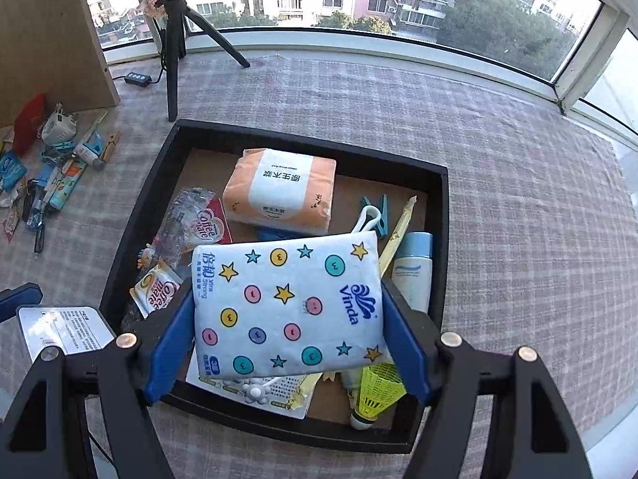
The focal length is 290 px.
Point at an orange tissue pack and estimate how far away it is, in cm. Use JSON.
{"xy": [279, 189], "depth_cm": 28.7}
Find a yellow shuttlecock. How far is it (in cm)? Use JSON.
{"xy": [374, 392], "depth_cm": 21.9}
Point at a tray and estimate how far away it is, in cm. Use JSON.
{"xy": [137, 220], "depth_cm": 29.9}
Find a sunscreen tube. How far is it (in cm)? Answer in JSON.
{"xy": [415, 267], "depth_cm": 27.3}
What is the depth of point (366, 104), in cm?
41.5
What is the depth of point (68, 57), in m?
0.347
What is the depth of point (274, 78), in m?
0.440
